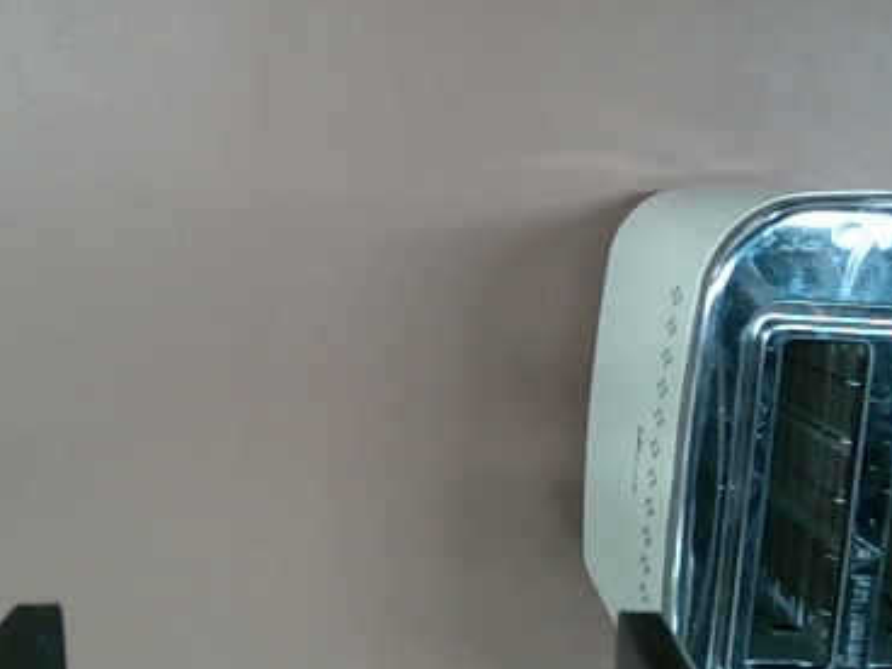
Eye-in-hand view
What would it take, sideways and vertically, for the arm to point at the toaster at <832, 369>?
1: 0.185 m right / 0.002 m up
2: 0.185 m left / 0.002 m up
=> 1: 0.185 m right / 0.002 m up
